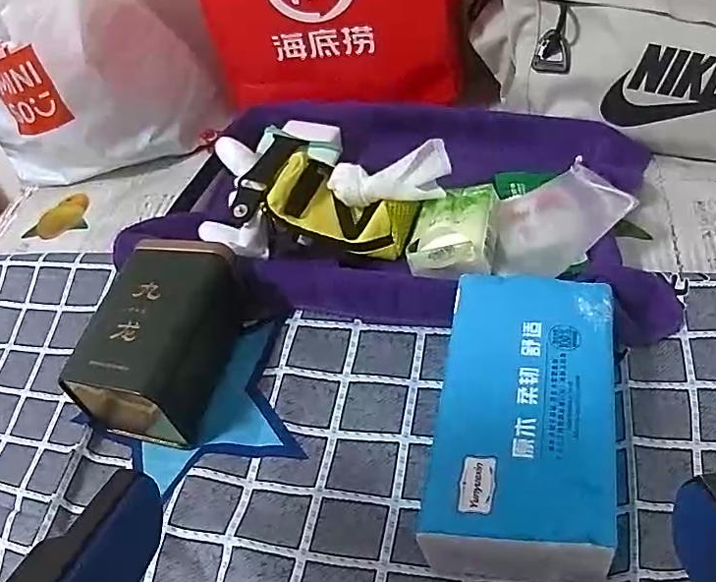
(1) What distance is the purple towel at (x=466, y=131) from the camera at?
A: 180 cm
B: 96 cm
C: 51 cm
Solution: C: 51 cm
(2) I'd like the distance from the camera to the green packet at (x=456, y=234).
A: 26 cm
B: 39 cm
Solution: B: 39 cm
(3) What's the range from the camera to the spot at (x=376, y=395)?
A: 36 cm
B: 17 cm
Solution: A: 36 cm
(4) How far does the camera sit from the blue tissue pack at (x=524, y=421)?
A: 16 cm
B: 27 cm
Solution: B: 27 cm
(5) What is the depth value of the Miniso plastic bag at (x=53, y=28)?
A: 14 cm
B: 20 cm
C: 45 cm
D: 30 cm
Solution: C: 45 cm
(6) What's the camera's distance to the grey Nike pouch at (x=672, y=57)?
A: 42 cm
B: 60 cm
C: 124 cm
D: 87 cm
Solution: A: 42 cm
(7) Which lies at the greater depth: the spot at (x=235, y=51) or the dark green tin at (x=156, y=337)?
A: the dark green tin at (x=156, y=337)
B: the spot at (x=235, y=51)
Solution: B: the spot at (x=235, y=51)
